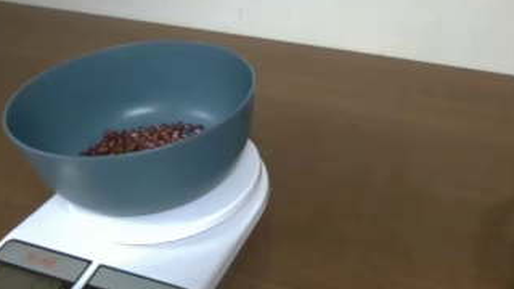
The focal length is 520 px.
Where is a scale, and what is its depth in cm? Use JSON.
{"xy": [134, 268], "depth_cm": 33.6}
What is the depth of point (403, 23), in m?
0.634
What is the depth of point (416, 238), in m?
0.394
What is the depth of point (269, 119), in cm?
53.2
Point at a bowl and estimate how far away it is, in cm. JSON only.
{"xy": [134, 85], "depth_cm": 43.6}
